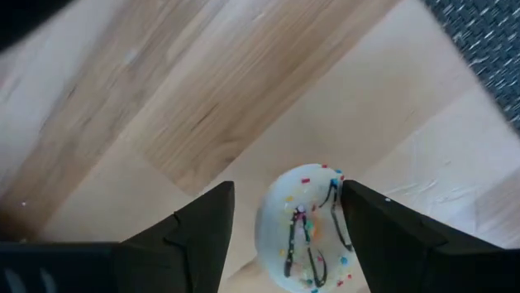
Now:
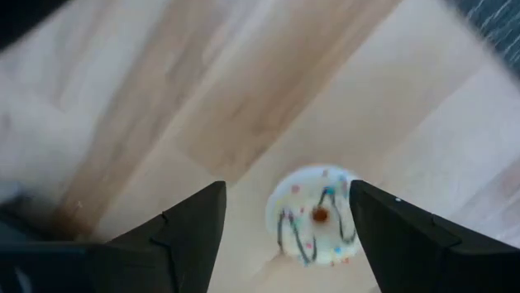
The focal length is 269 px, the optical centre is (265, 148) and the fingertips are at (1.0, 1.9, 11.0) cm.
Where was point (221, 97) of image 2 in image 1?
[189, 96]
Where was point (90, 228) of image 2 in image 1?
[34, 230]
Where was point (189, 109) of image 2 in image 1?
[151, 109]
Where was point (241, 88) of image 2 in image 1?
[213, 88]
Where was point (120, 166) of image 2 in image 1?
[71, 165]
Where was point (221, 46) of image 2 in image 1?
[190, 42]
